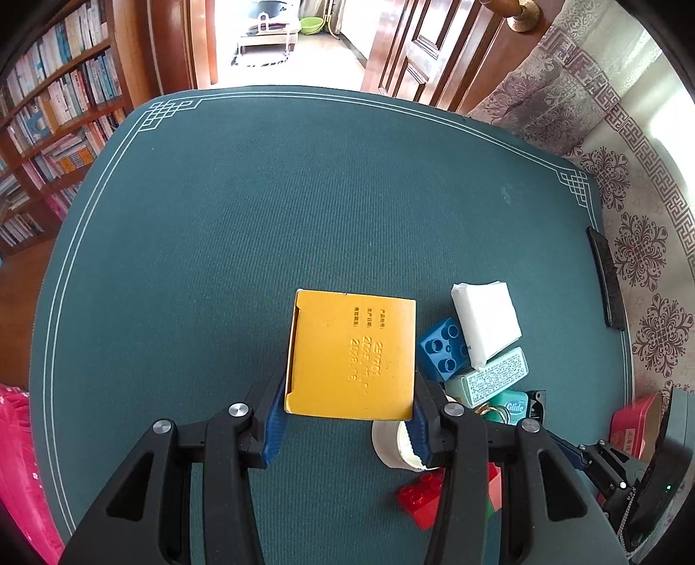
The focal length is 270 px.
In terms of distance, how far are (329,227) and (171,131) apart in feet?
0.712

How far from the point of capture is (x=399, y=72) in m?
0.575

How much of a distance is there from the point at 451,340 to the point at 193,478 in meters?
0.194

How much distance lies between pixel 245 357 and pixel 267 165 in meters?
0.160

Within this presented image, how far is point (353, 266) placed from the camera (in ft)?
0.620

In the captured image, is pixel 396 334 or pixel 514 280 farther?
pixel 514 280

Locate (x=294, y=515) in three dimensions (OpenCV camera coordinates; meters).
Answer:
(-0.032, 0.145, 0.124)

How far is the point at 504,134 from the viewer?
303 mm

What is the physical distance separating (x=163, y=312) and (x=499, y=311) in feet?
0.779

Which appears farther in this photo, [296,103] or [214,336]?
[296,103]

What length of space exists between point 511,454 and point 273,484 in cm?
13.8

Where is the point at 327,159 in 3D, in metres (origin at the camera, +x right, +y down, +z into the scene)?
(-0.015, -0.118, 0.221)

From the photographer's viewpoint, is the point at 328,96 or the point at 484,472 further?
the point at 328,96

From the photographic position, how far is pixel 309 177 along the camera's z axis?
0.210m

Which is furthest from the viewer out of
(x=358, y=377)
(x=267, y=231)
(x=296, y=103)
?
(x=296, y=103)

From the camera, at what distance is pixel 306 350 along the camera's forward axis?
0.303ft

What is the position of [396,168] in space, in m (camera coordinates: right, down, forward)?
(0.050, -0.116, 0.232)

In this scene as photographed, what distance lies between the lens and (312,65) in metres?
1.809

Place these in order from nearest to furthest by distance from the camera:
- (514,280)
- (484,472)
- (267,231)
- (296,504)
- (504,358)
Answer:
(484,472), (296,504), (504,358), (267,231), (514,280)

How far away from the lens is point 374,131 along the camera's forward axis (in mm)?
248

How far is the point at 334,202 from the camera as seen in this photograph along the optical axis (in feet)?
0.674

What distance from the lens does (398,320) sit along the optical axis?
0.319 feet

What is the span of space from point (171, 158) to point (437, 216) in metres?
0.259
